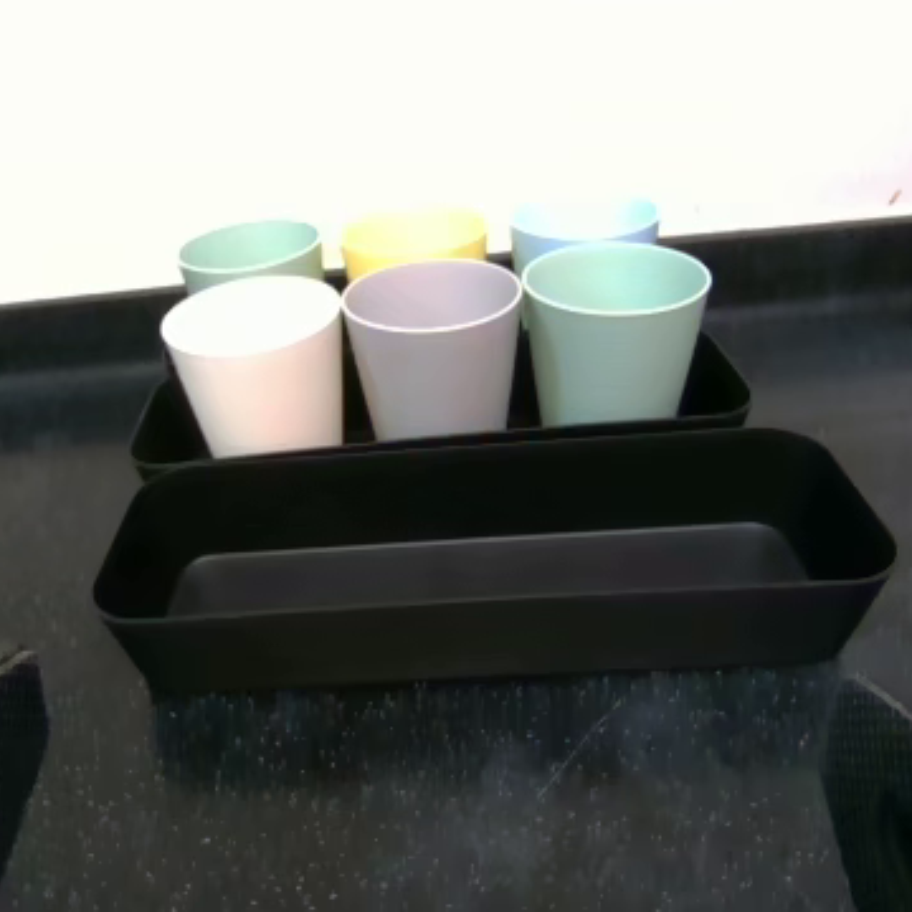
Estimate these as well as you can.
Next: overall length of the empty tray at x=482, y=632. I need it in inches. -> 10.5 inches.
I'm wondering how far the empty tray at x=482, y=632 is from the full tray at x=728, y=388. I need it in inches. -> 6.6 inches.
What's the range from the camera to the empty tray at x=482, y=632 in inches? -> 10.5 inches.
